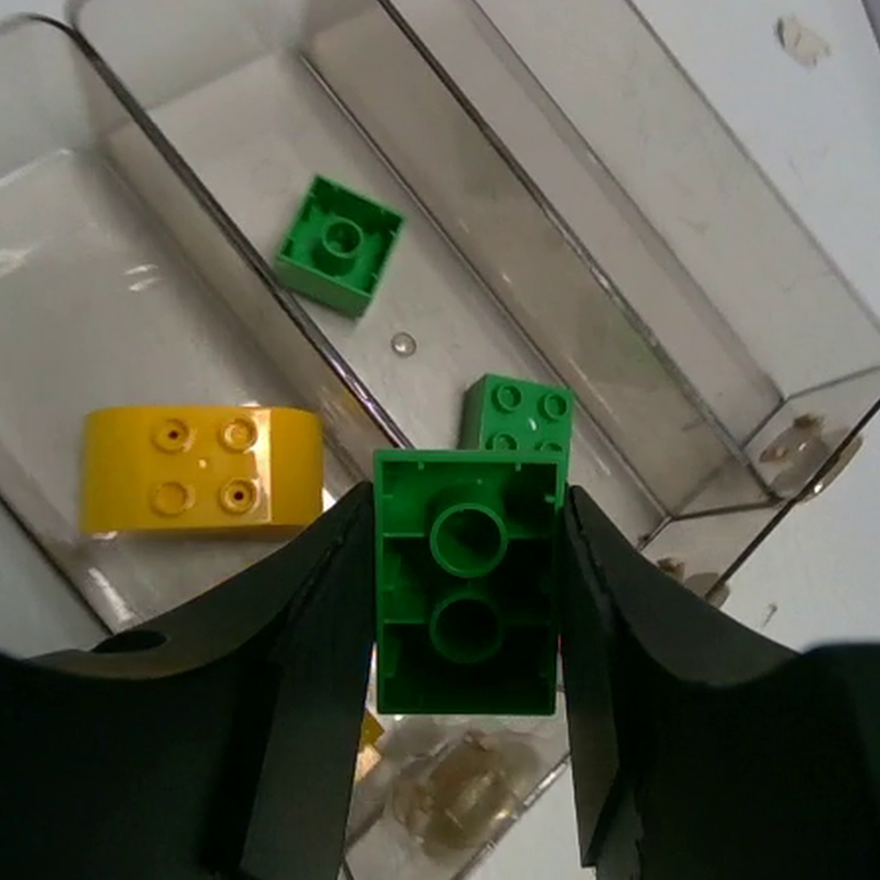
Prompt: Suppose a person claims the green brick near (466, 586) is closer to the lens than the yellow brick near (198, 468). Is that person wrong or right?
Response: Right.

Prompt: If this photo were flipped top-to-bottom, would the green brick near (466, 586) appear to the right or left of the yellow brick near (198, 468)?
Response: Right.

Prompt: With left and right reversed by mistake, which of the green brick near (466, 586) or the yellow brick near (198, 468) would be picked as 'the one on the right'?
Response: The yellow brick.

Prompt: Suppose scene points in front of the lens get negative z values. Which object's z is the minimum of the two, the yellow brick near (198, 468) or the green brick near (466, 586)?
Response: The yellow brick.

